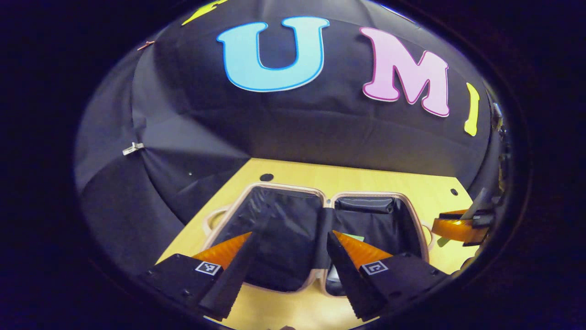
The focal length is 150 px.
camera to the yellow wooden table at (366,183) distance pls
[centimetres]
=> 48.0 centimetres
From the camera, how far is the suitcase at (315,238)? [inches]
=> 10.8 inches
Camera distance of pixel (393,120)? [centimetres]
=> 35.8 centimetres
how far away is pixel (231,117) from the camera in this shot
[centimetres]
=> 45.9 centimetres
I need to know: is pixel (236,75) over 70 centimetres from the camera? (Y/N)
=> N
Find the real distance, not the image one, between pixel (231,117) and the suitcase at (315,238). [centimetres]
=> 49.0 centimetres
